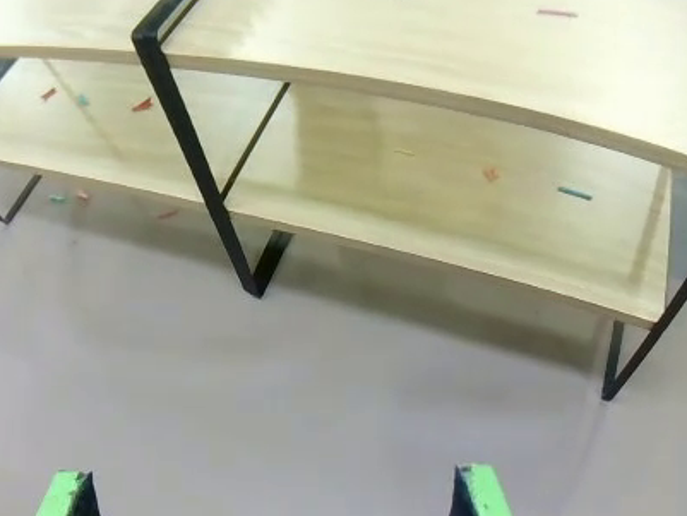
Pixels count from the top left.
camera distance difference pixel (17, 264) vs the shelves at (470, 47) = 374 millimeters.
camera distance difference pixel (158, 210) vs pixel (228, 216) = 208 millimeters.
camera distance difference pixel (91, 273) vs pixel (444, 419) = 138 millimeters.
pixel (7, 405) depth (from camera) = 637 millimeters.
